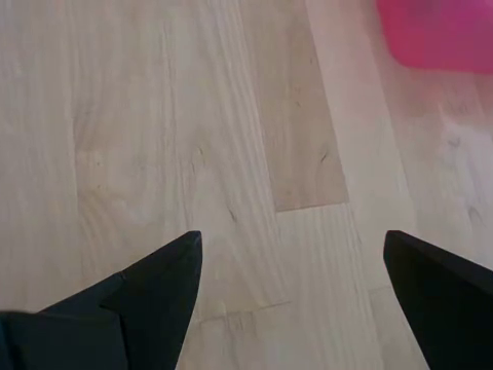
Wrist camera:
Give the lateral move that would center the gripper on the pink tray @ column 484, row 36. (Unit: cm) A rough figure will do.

Right: 12 centimetres.

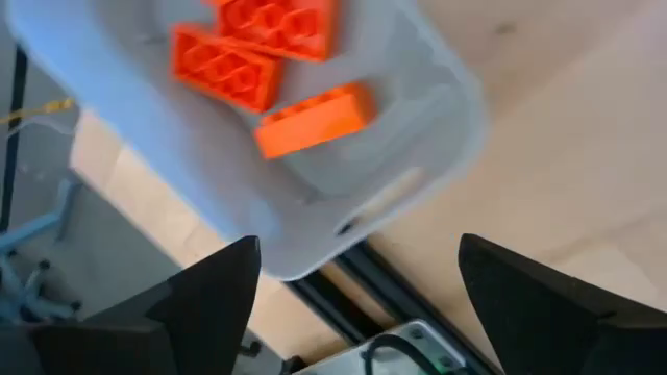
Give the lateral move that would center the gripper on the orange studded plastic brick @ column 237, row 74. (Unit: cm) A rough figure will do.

Left: 7 centimetres.

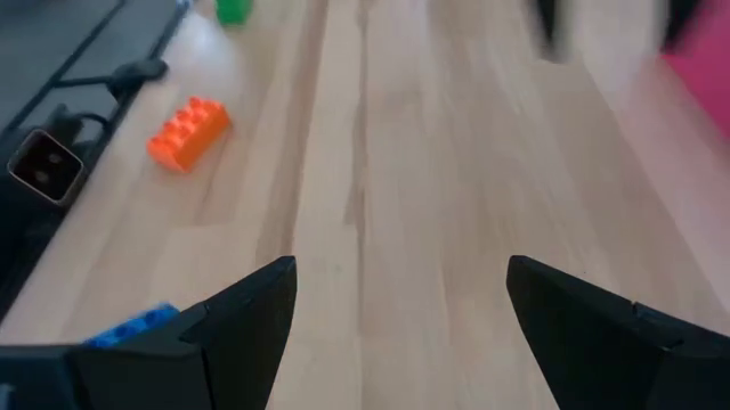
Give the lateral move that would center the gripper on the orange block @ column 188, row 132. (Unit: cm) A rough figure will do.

Left: 15 centimetres.

